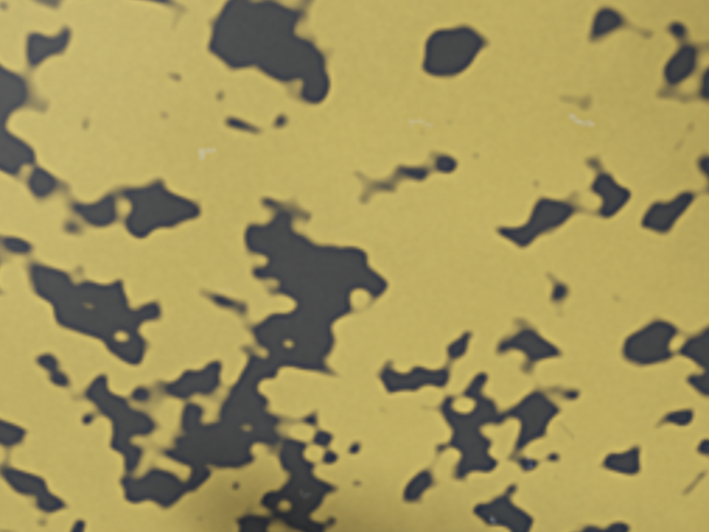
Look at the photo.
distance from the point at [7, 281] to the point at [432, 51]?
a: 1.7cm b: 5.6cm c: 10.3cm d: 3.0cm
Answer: b
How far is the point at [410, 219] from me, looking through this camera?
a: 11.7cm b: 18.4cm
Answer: a
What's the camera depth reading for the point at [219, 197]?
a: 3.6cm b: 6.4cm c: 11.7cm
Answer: c
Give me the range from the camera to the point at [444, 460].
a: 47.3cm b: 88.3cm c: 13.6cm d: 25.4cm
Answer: c
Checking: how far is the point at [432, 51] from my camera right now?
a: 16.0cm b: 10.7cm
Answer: b
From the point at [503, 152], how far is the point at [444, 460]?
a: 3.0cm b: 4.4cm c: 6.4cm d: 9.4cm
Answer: b
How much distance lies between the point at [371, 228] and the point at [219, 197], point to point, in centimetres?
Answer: 1.7cm
